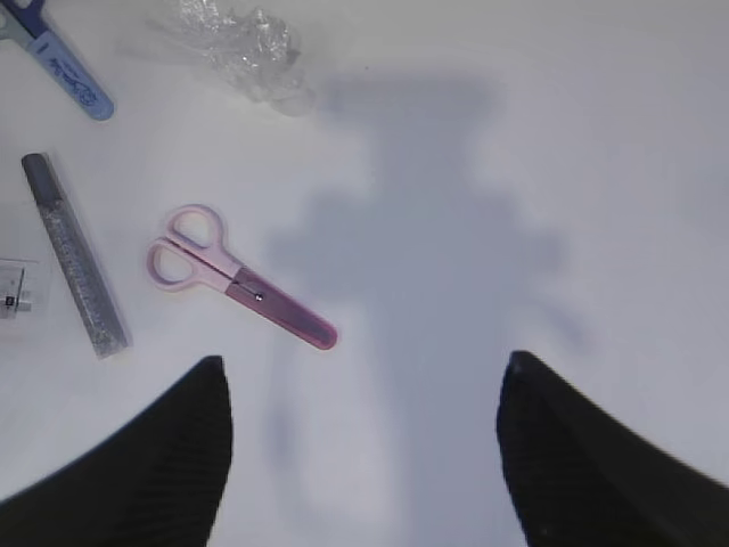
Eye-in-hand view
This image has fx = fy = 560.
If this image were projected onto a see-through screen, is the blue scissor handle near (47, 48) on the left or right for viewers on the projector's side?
Left

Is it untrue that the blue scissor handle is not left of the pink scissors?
Yes

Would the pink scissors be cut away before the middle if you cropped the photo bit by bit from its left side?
Yes

